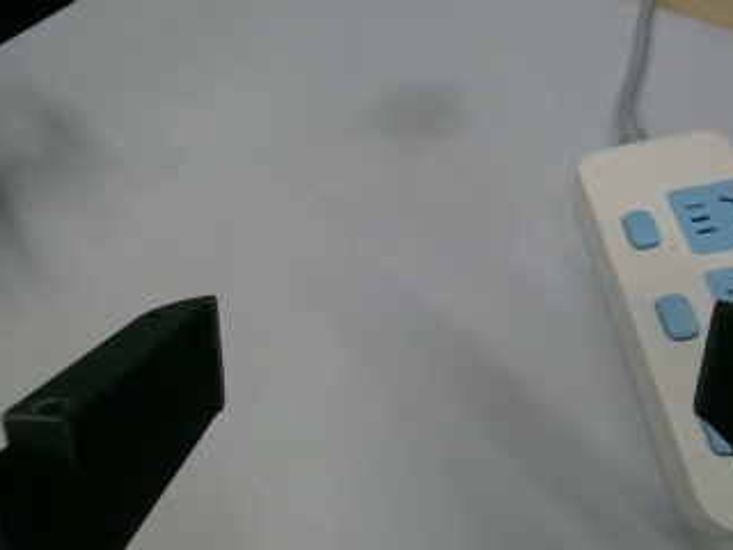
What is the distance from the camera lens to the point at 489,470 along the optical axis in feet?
0.66

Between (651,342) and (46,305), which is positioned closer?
(651,342)

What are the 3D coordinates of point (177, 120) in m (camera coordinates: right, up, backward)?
(-0.137, 0.113, -0.376)

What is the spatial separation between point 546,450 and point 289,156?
0.23 meters

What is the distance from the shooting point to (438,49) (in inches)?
13.31

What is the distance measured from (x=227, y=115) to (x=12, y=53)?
0.938 ft

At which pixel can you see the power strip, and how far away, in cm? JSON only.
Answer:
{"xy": [686, 299], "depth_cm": 18.2}

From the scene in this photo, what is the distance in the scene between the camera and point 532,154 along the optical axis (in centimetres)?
27.2

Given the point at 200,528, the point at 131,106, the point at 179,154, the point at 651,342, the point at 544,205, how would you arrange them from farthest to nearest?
the point at 131,106 → the point at 179,154 → the point at 544,205 → the point at 200,528 → the point at 651,342

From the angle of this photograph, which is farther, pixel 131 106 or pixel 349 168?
pixel 131 106

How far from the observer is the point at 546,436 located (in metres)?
0.20

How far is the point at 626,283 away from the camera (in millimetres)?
194

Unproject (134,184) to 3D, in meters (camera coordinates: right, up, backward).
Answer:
(-0.157, 0.062, -0.352)

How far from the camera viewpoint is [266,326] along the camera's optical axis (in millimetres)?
265

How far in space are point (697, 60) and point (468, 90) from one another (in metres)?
0.13

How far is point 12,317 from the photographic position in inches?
12.60

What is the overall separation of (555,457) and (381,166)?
7.32 inches

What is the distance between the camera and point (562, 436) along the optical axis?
19.8 centimetres
